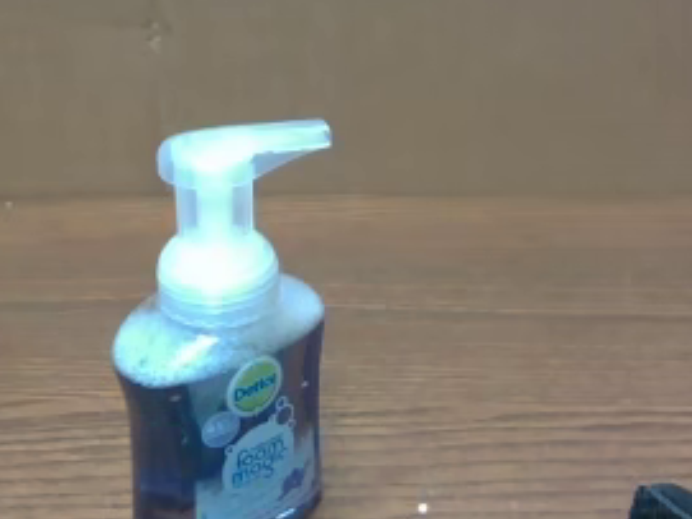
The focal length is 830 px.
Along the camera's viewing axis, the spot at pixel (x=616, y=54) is 600 millimeters out.
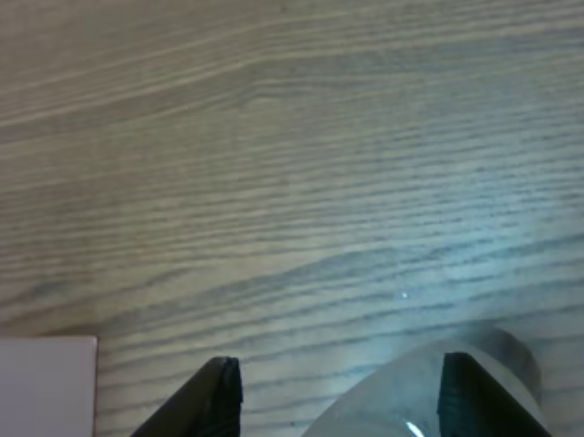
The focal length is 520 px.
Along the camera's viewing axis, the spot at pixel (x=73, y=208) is 286 millimeters out.
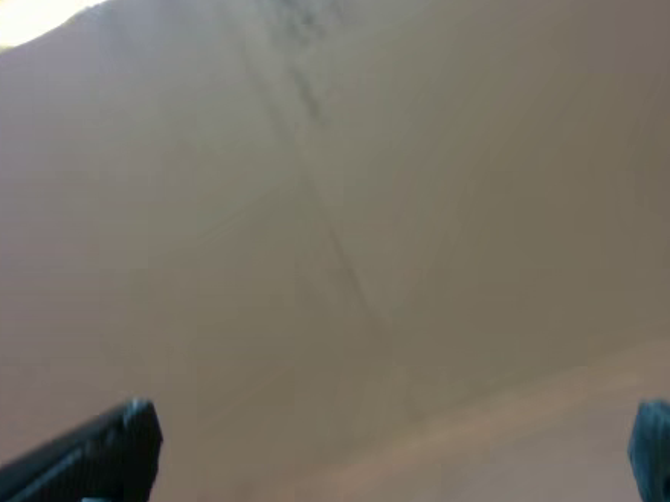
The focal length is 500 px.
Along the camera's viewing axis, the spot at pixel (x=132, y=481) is 91 millimeters out.
